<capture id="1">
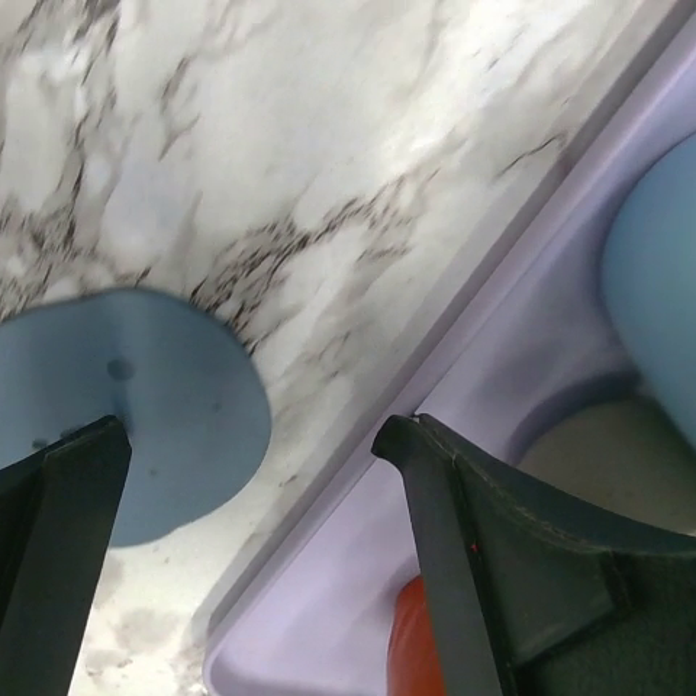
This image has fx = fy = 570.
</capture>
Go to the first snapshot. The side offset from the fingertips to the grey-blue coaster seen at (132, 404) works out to 3 centimetres left.
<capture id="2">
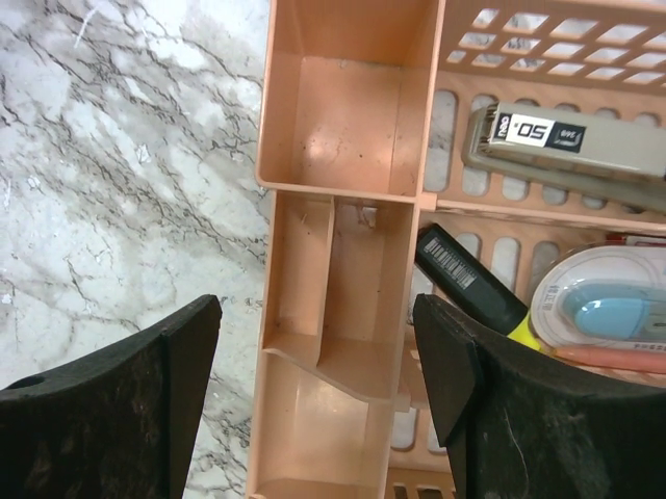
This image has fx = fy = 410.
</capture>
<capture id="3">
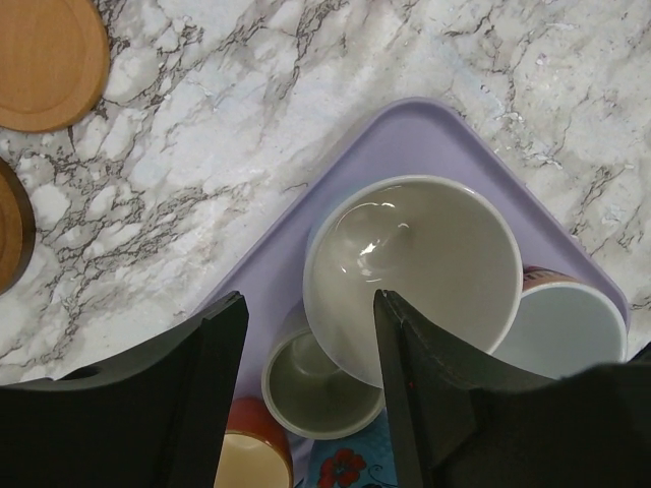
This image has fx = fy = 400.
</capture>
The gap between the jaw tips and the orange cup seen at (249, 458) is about 12 centimetres.
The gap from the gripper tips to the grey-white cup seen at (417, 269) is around 9 centimetres.
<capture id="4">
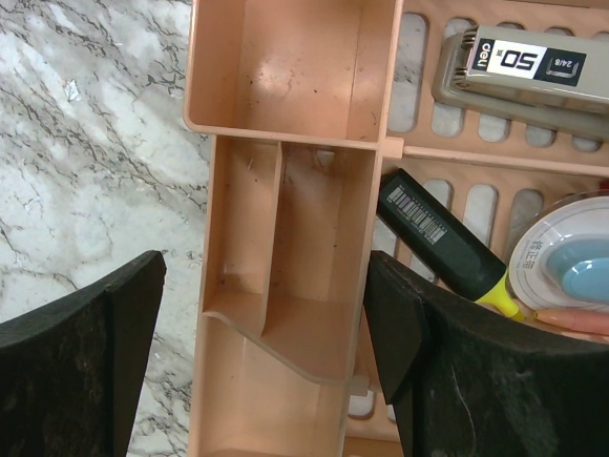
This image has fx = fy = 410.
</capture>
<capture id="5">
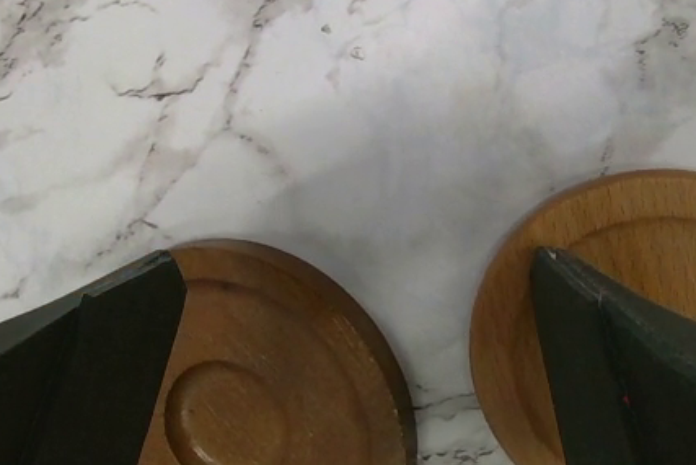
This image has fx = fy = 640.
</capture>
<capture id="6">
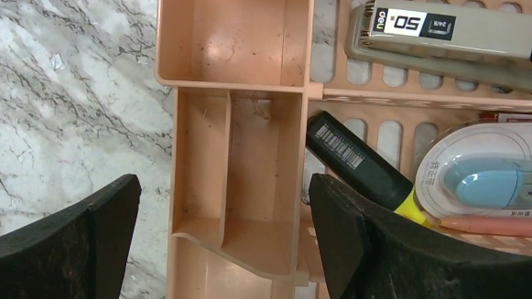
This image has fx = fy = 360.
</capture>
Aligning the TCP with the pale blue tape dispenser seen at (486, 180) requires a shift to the right.
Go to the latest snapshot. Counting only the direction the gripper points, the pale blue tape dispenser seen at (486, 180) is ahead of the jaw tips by 3 centimetres.
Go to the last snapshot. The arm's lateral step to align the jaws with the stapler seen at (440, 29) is 11 centimetres right.
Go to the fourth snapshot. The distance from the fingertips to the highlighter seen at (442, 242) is 10 centimetres.
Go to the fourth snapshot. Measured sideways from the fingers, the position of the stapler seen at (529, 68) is 11 centimetres right.
